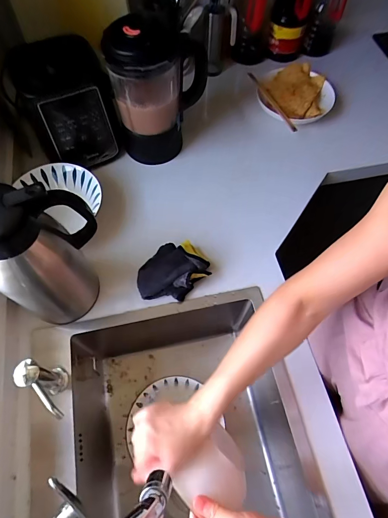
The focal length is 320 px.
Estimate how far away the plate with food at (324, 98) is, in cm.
85.4
